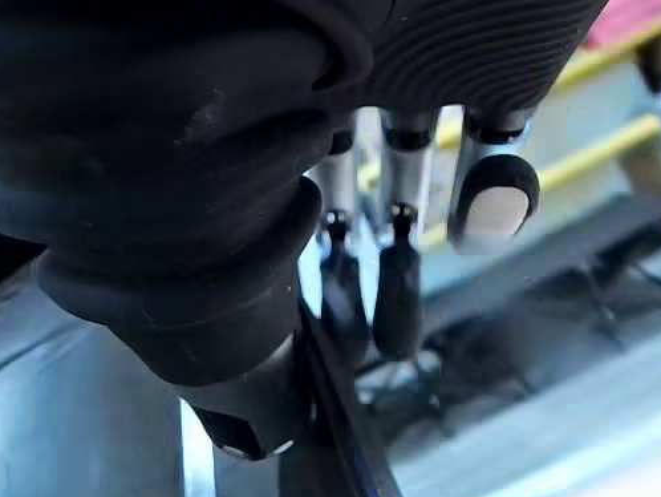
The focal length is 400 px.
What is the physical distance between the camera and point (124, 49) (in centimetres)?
4.5

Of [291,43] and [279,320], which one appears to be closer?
[291,43]

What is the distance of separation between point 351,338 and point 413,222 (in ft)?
0.165

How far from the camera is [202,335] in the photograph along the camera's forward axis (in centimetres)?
7.4

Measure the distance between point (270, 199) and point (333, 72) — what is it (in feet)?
0.075

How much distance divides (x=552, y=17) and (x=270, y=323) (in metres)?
0.074

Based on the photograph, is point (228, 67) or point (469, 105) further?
point (469, 105)

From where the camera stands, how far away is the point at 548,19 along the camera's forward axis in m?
0.069

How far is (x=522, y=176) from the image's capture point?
0.114 metres

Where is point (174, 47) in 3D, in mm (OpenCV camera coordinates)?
(-17, -22, 47)

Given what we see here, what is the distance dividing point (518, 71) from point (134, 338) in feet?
0.292

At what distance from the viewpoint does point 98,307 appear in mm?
67

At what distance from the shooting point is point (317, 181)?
123 mm

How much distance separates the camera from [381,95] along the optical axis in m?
0.083

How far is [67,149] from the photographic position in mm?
53

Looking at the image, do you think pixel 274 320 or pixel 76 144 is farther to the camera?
pixel 274 320

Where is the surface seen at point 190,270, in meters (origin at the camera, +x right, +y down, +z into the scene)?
(-0.023, 0.004, 0.066)

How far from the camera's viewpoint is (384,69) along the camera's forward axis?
0.076 m

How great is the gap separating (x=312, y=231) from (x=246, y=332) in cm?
2.3

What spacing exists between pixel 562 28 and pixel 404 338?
0.094 metres

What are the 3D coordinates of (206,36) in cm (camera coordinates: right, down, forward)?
(-1.4, -2.4, 4.8)
